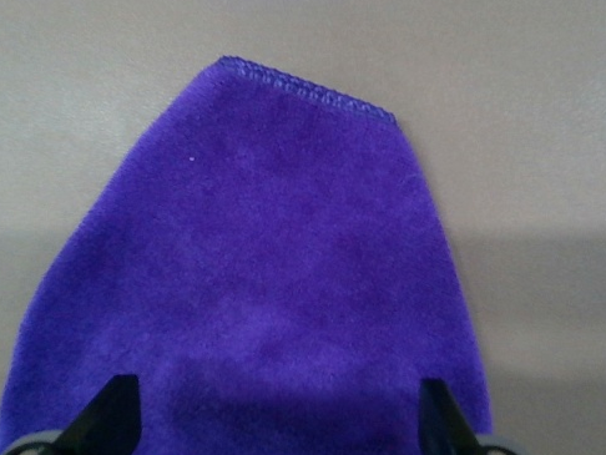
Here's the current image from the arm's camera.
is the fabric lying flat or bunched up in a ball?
lying flat
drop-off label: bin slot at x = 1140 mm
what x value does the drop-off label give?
1140 mm
What's the camera's distance to the cloth @ (251, 286)? Answer in cm. A rough figure will do. Answer in JSON.
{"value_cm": 18}
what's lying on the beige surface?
a purple cloth
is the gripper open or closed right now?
open
Quick one: depth of point (309, 16)? Answer in cm. A rough figure will do. Answer in JSON.
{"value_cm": 17}
